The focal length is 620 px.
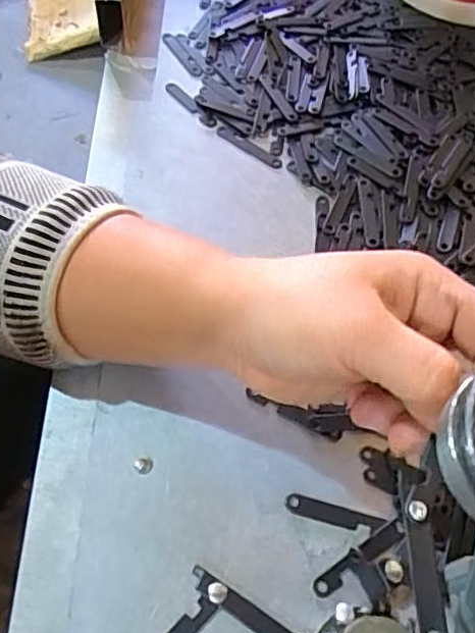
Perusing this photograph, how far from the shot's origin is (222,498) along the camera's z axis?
0.30m

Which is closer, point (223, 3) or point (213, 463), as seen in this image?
point (213, 463)

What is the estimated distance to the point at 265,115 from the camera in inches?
16.60

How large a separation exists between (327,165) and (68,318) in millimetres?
209

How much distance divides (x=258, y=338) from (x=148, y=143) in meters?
0.22

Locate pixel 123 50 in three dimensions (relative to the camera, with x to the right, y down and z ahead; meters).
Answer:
(-0.084, -0.198, 0.446)

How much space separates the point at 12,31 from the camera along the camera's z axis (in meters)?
1.63

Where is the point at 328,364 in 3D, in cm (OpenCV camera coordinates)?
(3.2, 1.6, 21.9)

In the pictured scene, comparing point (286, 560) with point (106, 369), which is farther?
point (106, 369)

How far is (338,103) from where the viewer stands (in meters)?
0.43

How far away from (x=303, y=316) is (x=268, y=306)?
0.02 metres

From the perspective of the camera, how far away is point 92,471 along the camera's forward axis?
0.980 ft

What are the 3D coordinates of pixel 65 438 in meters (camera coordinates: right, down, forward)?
(-0.084, 0.060, 0.306)

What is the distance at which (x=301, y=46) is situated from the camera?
45.8 cm

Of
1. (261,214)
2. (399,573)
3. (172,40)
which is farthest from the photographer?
(172,40)

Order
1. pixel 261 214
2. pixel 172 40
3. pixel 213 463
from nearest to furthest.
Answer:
pixel 213 463 → pixel 261 214 → pixel 172 40

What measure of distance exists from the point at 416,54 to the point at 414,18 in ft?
0.14

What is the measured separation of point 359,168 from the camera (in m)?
0.40

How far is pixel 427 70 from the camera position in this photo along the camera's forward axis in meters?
0.45

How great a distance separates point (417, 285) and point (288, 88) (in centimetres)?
25.6

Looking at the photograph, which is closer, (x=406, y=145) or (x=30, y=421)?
(x=406, y=145)

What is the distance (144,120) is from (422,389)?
0.964 ft

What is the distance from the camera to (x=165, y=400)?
32.0 centimetres
